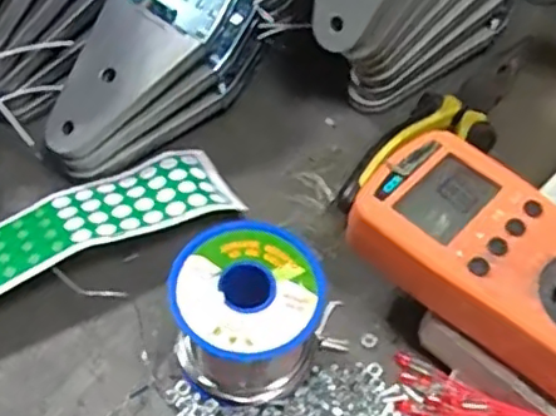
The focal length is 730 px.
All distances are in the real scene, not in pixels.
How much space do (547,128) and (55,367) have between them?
31.8 cm

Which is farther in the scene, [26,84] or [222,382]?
[26,84]

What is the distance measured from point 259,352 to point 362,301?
9.9 cm

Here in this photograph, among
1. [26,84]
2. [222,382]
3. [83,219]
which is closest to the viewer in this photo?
[222,382]

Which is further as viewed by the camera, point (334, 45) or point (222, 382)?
point (334, 45)

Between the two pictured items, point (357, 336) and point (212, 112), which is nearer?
point (357, 336)

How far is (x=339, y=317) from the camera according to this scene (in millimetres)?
374

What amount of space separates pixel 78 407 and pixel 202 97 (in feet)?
0.621

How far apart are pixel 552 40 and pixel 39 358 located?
1.271ft

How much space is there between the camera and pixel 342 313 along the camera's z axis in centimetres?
37.6

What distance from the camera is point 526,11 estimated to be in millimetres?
523

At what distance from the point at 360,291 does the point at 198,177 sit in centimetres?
10.9

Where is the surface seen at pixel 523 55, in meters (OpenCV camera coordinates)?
(0.159, -0.099, 0.495)

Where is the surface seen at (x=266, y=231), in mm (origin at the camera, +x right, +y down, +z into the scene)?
(-5, 11, 334)

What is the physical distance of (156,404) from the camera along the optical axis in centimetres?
34.3

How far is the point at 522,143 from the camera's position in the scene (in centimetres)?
44.8

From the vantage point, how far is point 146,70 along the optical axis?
0.396 metres

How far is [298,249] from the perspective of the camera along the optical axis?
1.076 ft

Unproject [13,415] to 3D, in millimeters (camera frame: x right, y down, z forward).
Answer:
(-127, 100, 340)

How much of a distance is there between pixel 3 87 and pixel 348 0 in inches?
8.09

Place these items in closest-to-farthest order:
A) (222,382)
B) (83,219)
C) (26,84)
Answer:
1. (222,382)
2. (83,219)
3. (26,84)

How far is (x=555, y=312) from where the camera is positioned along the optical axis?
30.1 centimetres

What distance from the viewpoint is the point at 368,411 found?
0.340 metres
